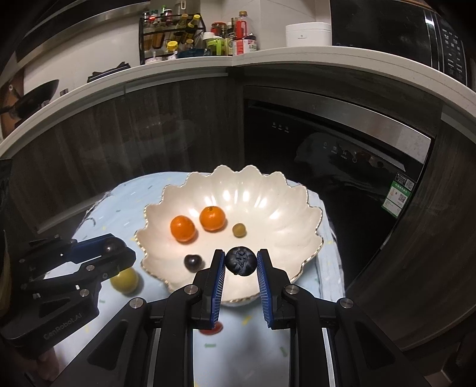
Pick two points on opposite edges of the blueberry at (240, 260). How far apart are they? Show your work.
Actual size ≈ 1.9 cm
Endpoints: (238, 275), (243, 246)
Apparent size = sqrt((243 - 238)^2 + (275 - 246)^2) = 29 px
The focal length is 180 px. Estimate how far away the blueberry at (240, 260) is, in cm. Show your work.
Distance = focal length * actual size / apparent size = 180 * 1.9 / 29 = 11.8 cm
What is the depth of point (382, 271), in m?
0.32
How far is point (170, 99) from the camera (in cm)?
49.1
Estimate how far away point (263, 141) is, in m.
0.58
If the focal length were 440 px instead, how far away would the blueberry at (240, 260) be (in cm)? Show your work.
Distance = focal length * actual size / apparent size = 440 * 1.9 / 29 = 28.8 cm
